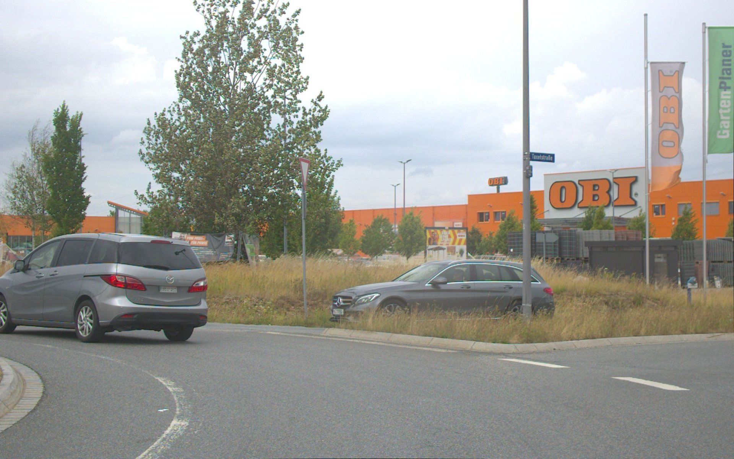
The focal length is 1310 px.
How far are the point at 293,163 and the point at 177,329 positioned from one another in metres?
27.3

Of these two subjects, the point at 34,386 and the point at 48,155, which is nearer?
the point at 34,386

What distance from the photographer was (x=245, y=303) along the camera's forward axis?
104 ft

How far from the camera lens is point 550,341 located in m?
20.1

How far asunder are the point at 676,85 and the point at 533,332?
25.4m

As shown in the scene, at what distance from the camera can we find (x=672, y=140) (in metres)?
43.8

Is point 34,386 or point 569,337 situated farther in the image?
point 569,337

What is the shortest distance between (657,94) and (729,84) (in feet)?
11.0

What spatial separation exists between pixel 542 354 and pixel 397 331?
333 centimetres

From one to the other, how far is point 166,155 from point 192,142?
2.00 m

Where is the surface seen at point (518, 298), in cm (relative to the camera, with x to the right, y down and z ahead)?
(308, 147, 2613)

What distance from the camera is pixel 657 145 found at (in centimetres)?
4382

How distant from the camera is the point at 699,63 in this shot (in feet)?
143

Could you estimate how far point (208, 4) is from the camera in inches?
1782

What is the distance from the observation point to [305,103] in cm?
4516

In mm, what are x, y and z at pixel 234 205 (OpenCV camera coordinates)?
(-4454, -671, 44992)

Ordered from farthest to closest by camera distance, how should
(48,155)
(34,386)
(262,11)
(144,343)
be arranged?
(48,155) → (262,11) → (144,343) → (34,386)

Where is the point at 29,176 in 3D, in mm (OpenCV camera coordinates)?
(-14650, -2104, 57261)

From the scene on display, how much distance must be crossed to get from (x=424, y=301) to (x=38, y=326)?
25.8 feet

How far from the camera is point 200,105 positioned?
156 feet

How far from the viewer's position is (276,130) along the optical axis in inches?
1816

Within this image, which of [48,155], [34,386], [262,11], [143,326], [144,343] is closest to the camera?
[34,386]

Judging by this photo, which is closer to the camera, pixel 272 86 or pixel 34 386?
pixel 34 386
